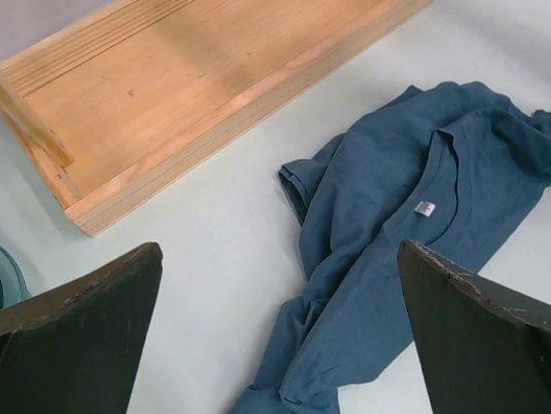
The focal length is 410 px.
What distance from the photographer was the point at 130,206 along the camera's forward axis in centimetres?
45.7

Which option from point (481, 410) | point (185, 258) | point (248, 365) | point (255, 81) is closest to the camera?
point (481, 410)

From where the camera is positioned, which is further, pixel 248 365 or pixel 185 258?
pixel 185 258

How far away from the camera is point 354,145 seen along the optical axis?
1.383ft

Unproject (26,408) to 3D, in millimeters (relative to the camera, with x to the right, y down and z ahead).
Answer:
(-44, 36, 73)

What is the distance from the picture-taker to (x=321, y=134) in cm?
50.4

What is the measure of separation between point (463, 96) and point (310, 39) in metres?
0.219

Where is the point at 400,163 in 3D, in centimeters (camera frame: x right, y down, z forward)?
(13.3, -4.6, 43.0)

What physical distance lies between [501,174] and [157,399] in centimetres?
43.9

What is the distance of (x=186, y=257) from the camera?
44.6cm

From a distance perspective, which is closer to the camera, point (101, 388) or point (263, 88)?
point (101, 388)

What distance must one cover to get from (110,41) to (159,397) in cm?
44.5

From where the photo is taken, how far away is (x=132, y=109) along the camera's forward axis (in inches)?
20.19

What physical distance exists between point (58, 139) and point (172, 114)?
14.0cm

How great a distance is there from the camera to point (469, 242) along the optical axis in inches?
16.85

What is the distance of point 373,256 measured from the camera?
0.366 meters

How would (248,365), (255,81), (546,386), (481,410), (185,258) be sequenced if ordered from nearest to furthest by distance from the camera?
(546,386) → (481,410) → (248,365) → (185,258) → (255,81)

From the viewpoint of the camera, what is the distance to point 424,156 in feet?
1.432

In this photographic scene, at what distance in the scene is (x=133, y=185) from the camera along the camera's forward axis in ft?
1.421

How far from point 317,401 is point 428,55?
1.504 ft

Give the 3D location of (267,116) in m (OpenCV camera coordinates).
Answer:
(-0.010, -0.114, 0.513)

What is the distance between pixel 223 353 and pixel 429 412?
0.207 metres

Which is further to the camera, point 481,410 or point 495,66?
point 495,66
